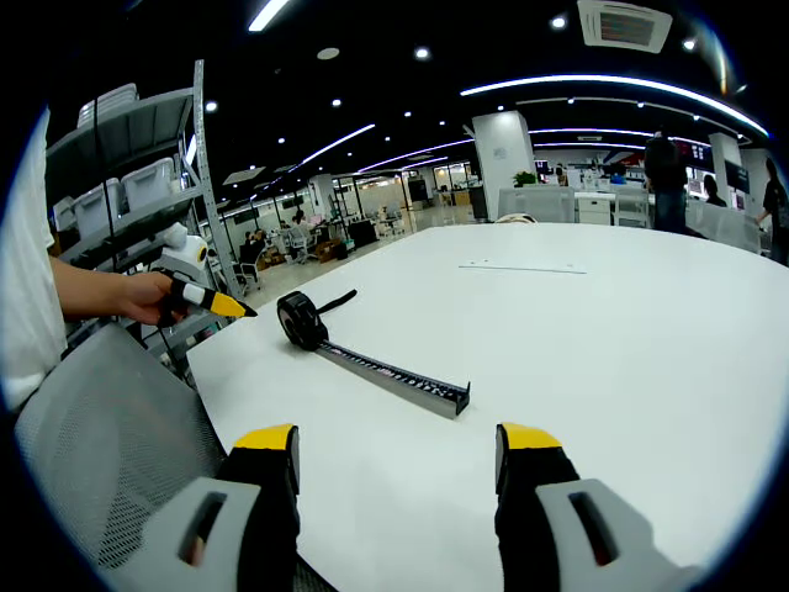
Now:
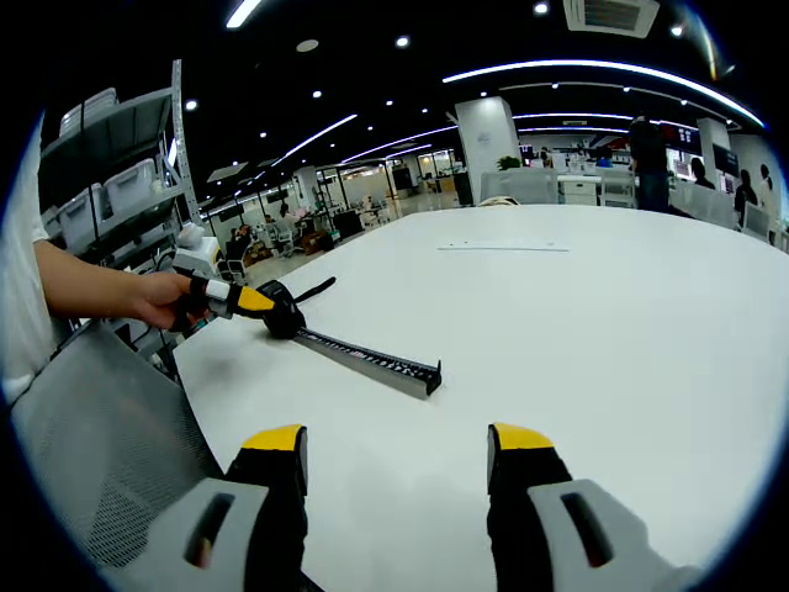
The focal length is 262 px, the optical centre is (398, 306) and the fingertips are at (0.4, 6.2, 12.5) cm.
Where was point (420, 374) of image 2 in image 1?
[449, 395]
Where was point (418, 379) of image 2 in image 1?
[448, 399]
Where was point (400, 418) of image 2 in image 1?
[428, 437]
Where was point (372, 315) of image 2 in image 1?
[396, 331]
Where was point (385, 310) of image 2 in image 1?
[409, 327]
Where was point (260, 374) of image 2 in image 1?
[280, 384]
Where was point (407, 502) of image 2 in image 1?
[418, 513]
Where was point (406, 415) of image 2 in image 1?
[434, 433]
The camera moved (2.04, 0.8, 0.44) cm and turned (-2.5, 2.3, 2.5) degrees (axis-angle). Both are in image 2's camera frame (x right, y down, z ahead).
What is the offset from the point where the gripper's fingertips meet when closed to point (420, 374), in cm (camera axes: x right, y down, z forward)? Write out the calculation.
Match in image 1: (449, 395)
Lens distortion: too large to triangulate
Depth ≈ 22.7 cm
Right of the camera ≈ 2.0 cm
Down from the camera ≈ 6.1 cm
Offset = (right, down, depth) - fingertips = (2.0, 6.1, 22.7) - (0.4, 6.2, 12.5) = (1.6, -0.1, 10.2) cm
Is that point where the fingertips would close? no
